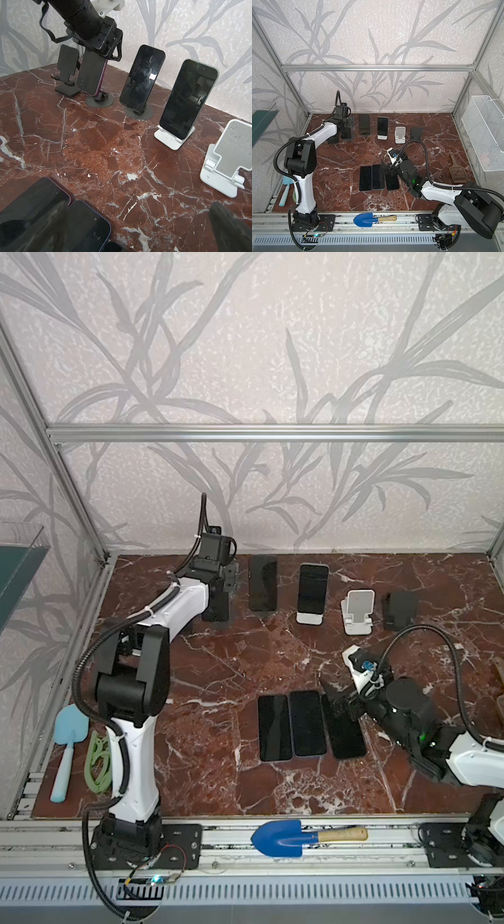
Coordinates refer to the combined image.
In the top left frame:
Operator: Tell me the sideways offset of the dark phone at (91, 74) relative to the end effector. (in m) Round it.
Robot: Left by 0.12 metres
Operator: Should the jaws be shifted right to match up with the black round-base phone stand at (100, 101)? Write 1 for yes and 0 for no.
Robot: 0
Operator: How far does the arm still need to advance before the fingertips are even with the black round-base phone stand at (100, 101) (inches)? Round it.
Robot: ~14 inches
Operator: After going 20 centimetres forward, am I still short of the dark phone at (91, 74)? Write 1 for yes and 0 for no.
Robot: 1
